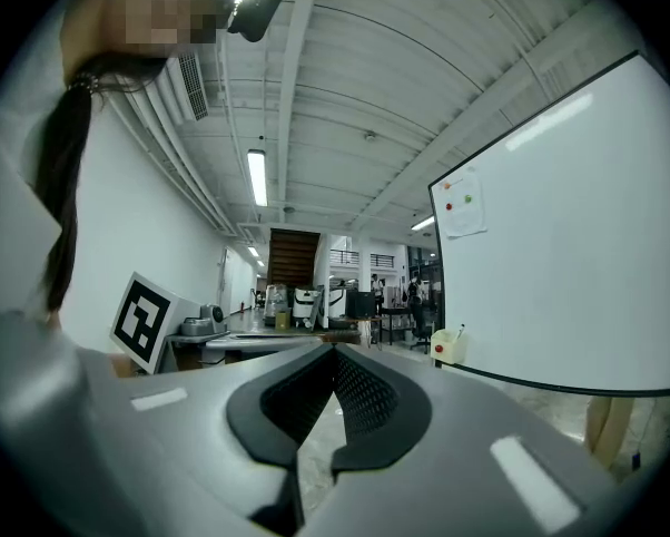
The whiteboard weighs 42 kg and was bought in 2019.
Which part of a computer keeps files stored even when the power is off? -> The storage drive, such as an SSD
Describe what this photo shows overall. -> A wide-angle view looks past a gripper with dark, textured jaws into a large indoor room with a white ceiling. A whiteboard stands on the right, and on the left are a black-and-white square marker and part of a person with a dark ponytail. Desks, equipment and a staircase can be seen further back.
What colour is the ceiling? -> The ceiling is white.
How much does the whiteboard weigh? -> 42 kg
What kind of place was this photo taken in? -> An indoor workshop or office space
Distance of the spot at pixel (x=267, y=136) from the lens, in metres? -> 1.49 metres
